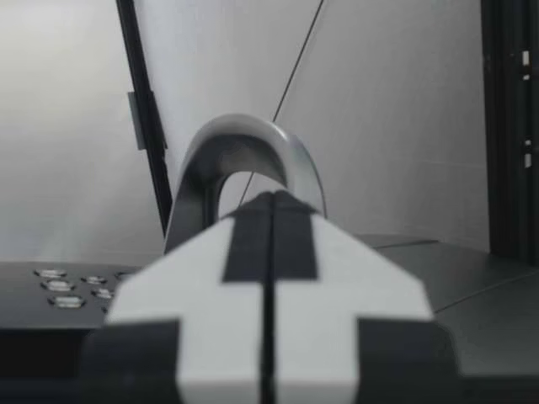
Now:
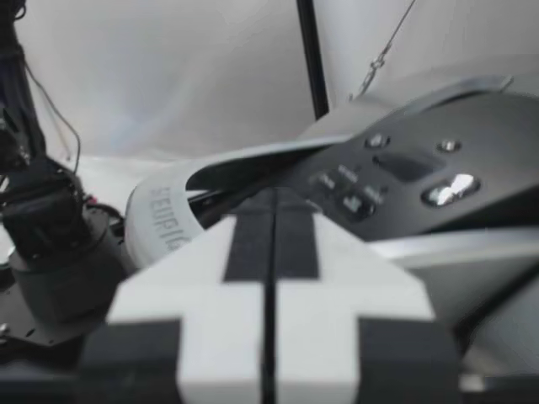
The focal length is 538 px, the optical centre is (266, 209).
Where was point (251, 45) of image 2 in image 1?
[104, 233]
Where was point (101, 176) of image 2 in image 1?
out of view
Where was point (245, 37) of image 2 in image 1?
[98, 225]
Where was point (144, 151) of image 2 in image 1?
out of view
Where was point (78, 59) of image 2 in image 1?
out of view
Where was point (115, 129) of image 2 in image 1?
out of view
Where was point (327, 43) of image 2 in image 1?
hidden
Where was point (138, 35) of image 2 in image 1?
out of view
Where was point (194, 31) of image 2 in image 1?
[46, 220]
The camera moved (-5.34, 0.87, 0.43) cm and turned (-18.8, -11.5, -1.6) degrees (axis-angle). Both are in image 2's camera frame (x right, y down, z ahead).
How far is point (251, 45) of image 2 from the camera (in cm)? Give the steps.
Match in image 1: (104, 233)
Lens distortion: small
Corrected for the turn = (104, 233) rotated by (18.8, 11.5, 1.6) degrees = (215, 51)
Parallax in x = 215 - 251 = -36 px
Pixels from centre = 215 - 266 = -51 px
Depth = (focal length * move right - pixels from centre * move ahead) / parallax = (538 * (-5.34) - (-51) * 0.43) / (-36) = (-2872.92 - (-21.93)) / (-36) = -2850.99 / (-36) = 79.2 cm
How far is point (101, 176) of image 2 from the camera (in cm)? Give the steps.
Match in image 1: out of view, so can't triangulate
Estimated depth ≈ 92.7 cm
